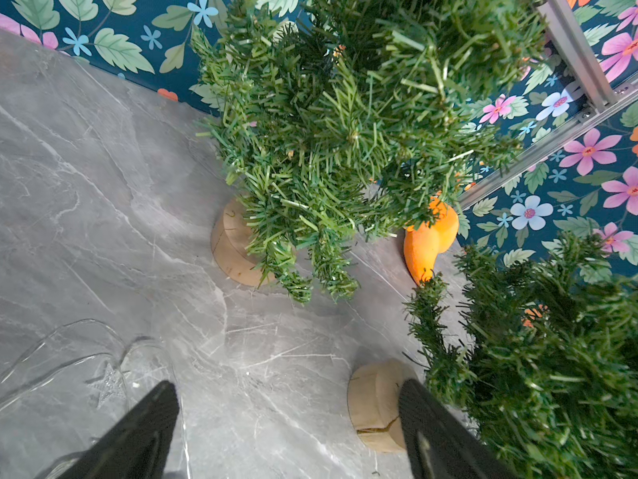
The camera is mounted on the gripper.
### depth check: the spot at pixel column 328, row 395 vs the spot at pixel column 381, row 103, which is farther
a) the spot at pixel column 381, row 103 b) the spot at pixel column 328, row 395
b

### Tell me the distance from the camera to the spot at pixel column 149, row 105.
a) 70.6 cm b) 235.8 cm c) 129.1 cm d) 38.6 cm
d

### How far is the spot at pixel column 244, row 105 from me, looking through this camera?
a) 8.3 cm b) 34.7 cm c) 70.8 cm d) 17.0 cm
d

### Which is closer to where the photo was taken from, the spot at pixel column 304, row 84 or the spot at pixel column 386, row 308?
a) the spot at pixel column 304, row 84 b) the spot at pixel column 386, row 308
a

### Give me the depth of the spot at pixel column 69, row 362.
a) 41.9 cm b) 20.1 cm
b

